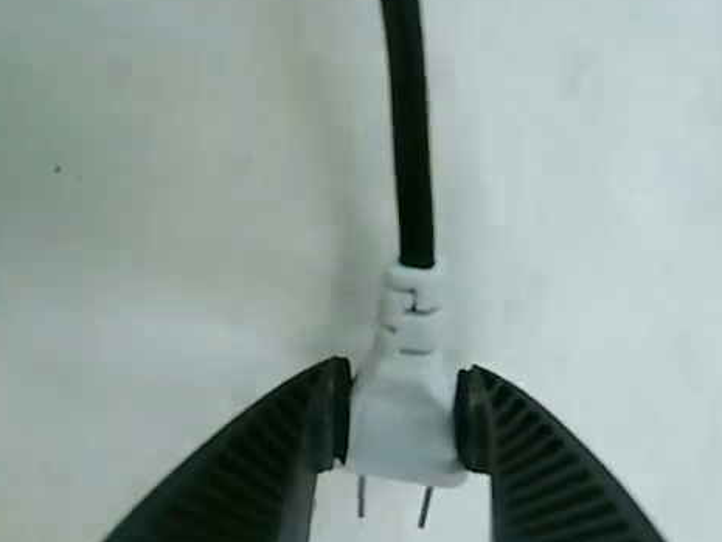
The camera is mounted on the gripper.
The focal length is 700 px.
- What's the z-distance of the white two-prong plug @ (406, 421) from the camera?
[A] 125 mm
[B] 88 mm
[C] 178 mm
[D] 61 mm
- A
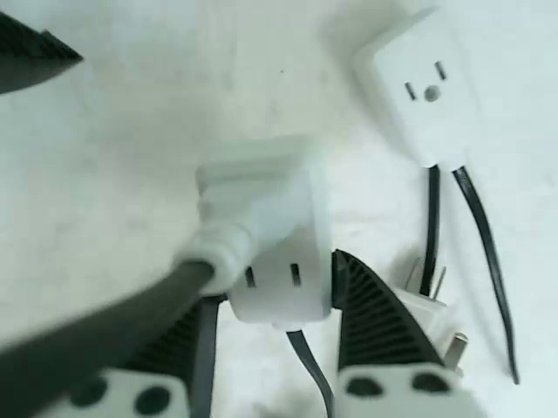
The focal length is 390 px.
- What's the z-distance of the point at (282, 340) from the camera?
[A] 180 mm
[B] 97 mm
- A
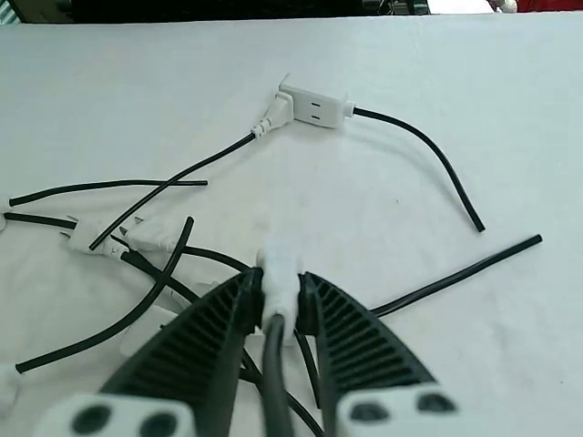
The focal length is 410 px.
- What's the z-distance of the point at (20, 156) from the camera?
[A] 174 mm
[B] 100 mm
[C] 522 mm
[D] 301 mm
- D
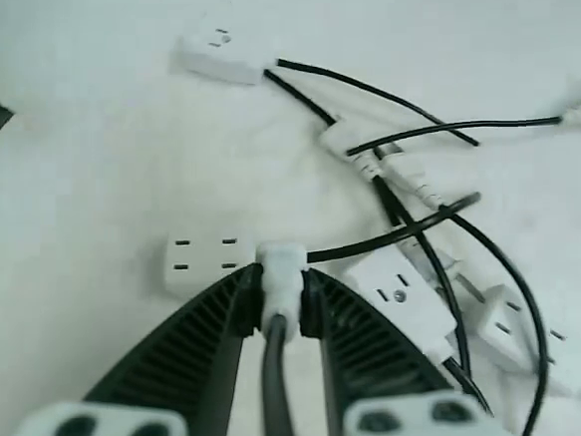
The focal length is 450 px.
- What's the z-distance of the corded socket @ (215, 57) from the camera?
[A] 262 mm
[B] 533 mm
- A
